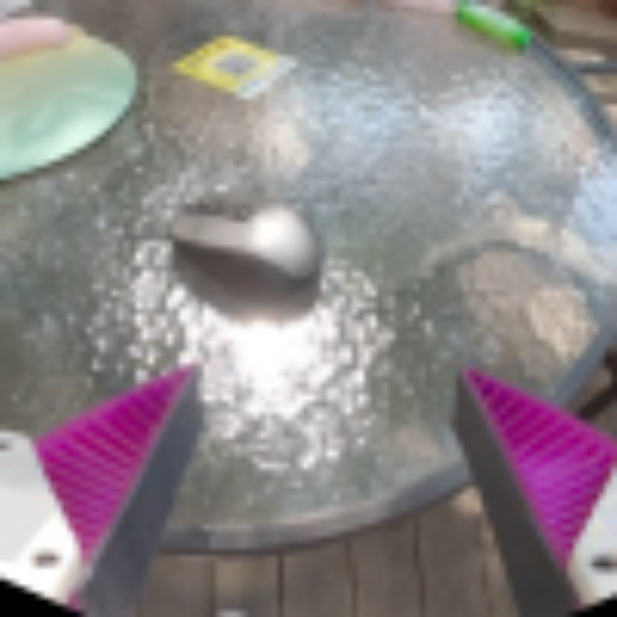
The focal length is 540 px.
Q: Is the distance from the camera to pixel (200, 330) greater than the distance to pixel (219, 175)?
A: No.
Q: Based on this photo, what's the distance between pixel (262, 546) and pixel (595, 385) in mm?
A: 1131 mm.
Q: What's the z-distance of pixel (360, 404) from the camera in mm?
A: 275 mm.
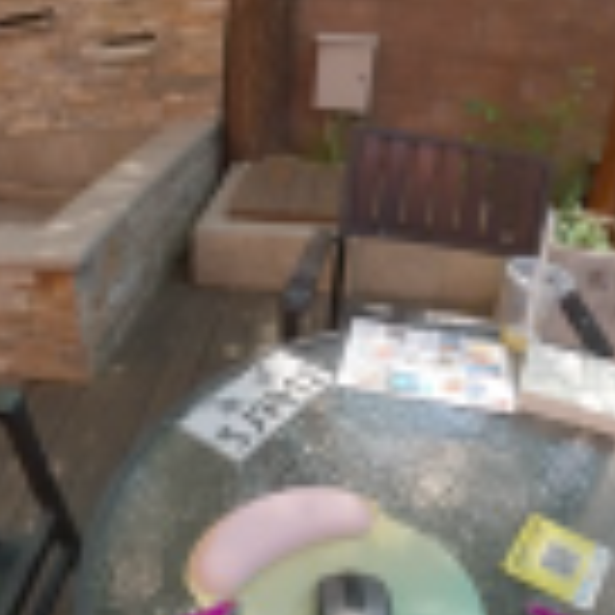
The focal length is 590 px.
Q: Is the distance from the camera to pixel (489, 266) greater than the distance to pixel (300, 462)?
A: Yes.
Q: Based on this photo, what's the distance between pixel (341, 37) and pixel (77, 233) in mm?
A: 1989 mm.
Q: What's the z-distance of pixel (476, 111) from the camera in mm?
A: 3313 mm.
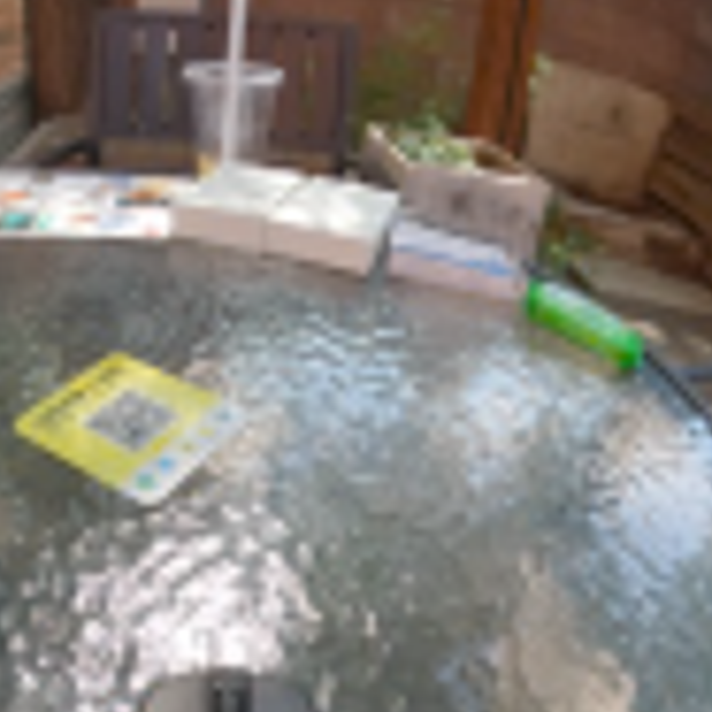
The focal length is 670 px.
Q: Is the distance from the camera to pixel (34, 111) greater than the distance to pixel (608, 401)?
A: Yes.
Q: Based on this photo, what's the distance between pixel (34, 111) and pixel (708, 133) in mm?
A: 3327 mm.
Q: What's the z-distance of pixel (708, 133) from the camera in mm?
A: 2979 mm.
